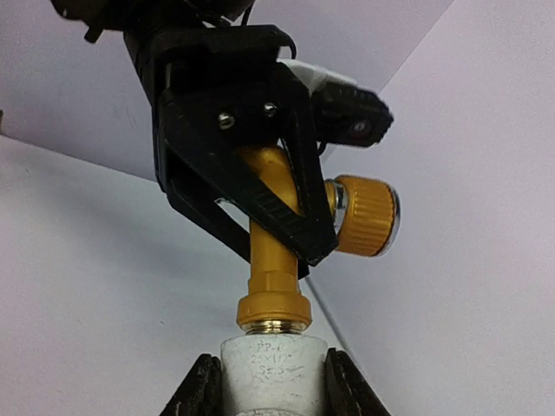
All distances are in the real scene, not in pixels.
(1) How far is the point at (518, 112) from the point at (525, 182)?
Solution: ~0.145 m
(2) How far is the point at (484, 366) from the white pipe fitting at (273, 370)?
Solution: ~0.564 m
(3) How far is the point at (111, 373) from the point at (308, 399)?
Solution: ~0.325 m
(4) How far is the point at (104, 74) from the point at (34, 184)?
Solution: ~0.233 m
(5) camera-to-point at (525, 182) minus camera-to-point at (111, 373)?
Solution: ~0.160 m
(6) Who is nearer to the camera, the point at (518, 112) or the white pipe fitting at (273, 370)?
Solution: the white pipe fitting at (273, 370)
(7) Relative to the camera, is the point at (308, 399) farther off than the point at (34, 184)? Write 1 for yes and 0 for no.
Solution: 0
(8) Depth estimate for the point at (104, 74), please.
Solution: ~0.485 m
